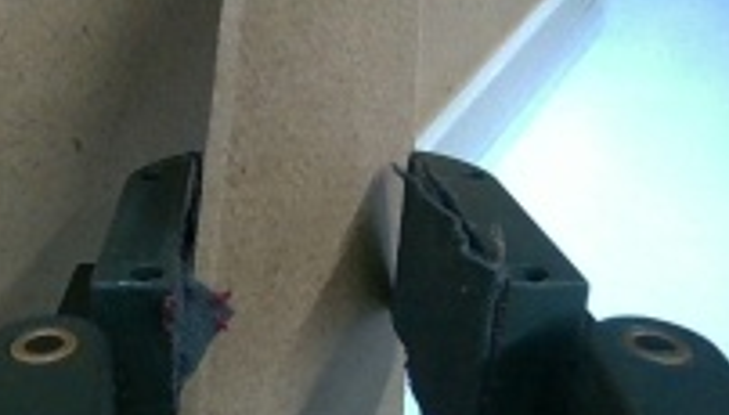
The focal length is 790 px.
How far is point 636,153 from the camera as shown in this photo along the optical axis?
0.241 meters

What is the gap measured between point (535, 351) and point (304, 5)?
0.149 ft

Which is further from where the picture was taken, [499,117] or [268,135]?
[499,117]

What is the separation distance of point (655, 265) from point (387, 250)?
0.469 feet

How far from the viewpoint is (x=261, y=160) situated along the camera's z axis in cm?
8.3

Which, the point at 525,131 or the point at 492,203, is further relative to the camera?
the point at 525,131

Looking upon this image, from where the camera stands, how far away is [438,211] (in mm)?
87

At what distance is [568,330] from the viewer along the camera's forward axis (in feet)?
0.255

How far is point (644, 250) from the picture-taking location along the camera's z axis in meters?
0.226

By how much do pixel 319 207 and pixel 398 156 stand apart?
0.019 metres

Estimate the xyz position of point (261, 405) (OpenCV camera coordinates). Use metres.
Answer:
(-0.011, 0.020, 0.080)

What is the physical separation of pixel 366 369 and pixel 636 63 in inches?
7.50

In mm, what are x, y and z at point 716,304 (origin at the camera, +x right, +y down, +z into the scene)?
(91, 26, 225)

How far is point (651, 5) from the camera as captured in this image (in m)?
0.271

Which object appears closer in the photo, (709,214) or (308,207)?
(308,207)

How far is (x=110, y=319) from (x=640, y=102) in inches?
8.33

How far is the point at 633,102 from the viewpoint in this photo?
249 millimetres

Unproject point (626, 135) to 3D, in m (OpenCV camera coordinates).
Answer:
(0.074, -0.021, 0.243)

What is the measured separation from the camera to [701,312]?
223 mm

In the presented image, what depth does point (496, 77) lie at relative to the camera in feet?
0.748
